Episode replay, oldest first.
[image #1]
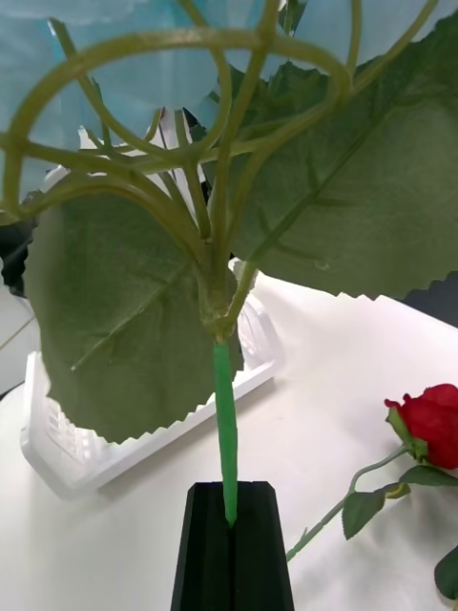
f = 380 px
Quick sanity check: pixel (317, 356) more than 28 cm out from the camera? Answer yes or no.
Yes
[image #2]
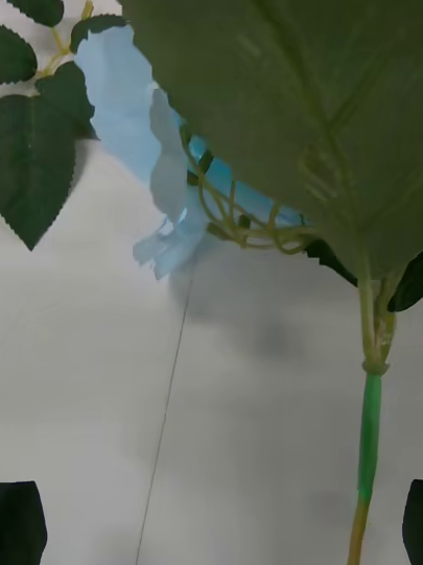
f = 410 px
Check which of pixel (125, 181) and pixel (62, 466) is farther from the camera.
pixel (125, 181)
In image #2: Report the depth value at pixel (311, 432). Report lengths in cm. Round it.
13
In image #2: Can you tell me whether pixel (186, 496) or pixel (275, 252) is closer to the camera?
pixel (186, 496)
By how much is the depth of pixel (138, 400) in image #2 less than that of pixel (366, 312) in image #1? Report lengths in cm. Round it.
47
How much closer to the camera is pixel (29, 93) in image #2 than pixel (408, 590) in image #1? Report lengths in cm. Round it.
10
